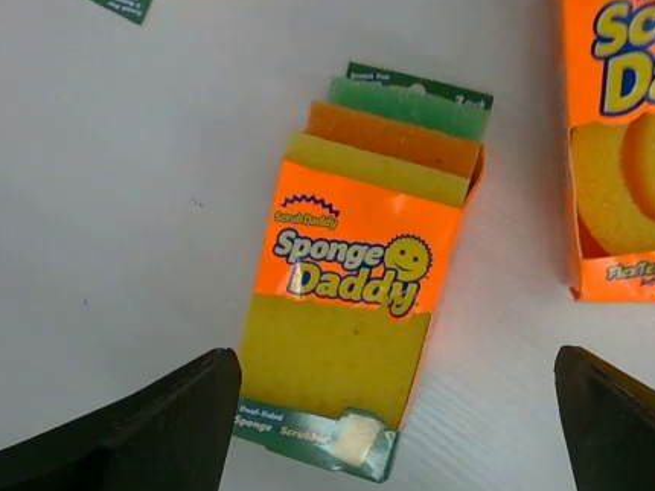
What is the longest measurement of the orange-green pack @ (x=375, y=191), in cm? Answer in JSON.
=> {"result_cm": 17.2}
I need the width of the orange-green pack @ (x=375, y=191). Use cm. Answer in JSON.
=> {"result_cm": 6.9}
